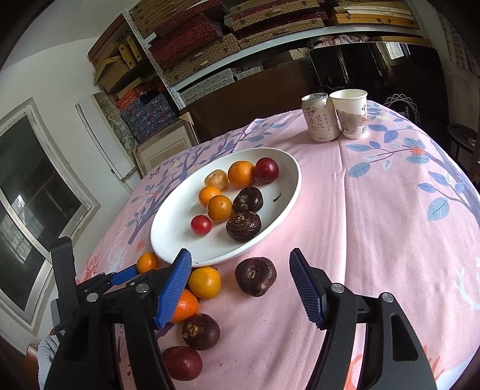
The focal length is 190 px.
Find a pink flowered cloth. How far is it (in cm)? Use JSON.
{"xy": [385, 213], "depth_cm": 15.9}
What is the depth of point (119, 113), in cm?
125.7
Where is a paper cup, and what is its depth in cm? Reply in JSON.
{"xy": [349, 102], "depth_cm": 23.3}
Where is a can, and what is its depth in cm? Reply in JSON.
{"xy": [317, 106], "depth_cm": 27.7}
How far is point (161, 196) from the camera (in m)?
0.462
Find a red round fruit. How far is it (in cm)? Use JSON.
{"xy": [265, 167], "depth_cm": 27.0}
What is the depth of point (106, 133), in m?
1.155
